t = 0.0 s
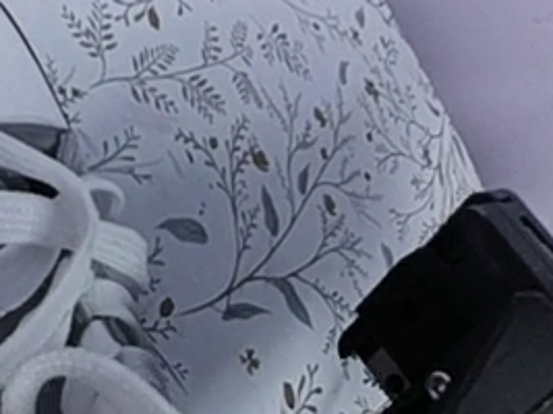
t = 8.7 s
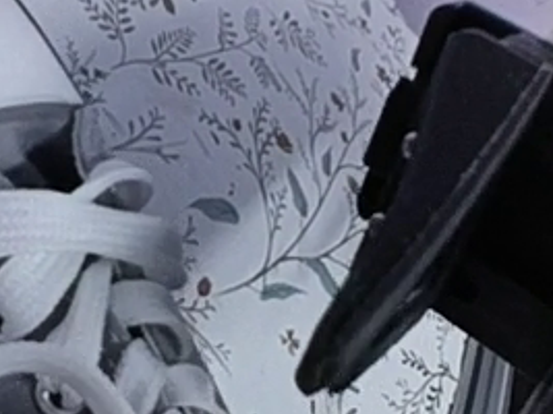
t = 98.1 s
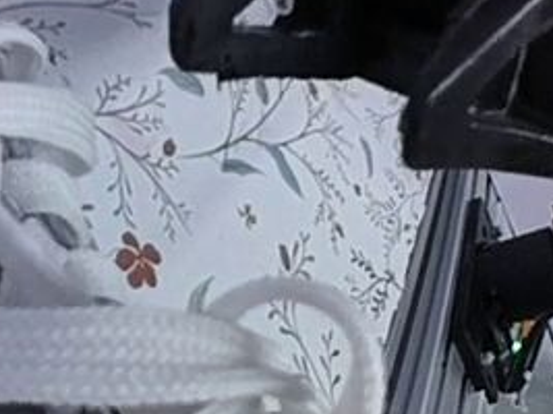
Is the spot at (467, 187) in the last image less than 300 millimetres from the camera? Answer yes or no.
no
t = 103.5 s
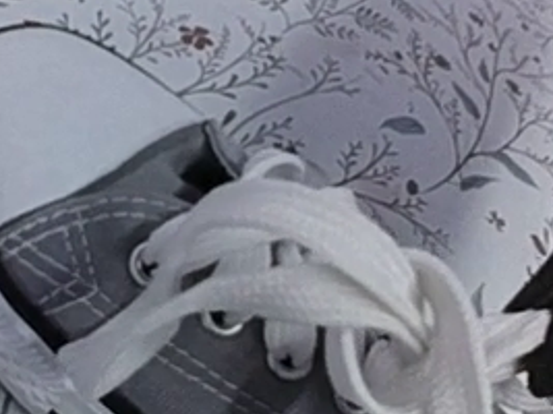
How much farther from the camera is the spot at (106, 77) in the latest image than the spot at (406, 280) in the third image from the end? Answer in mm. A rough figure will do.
59 millimetres
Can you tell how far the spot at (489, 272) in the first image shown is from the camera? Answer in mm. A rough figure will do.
141 millimetres
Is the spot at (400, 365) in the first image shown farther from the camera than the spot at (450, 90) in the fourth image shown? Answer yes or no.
no
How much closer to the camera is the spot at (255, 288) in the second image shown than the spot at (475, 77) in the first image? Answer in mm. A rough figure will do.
377 millimetres
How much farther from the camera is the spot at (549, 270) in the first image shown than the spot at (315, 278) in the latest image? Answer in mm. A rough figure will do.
39 millimetres
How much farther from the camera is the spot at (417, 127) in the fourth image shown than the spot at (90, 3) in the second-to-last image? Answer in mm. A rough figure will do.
76 millimetres
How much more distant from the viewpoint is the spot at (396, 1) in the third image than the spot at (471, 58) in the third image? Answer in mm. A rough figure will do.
72 millimetres
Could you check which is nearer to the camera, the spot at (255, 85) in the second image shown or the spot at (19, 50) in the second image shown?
the spot at (19, 50) in the second image shown
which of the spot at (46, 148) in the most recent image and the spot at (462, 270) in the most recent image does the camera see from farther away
the spot at (462, 270) in the most recent image
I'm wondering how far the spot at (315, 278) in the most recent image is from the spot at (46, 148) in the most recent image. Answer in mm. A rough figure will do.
69 millimetres
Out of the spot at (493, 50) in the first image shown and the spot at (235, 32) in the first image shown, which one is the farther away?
the spot at (493, 50) in the first image shown
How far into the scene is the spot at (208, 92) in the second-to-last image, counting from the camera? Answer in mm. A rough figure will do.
269 millimetres
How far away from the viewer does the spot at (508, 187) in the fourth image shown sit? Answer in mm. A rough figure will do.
307 millimetres
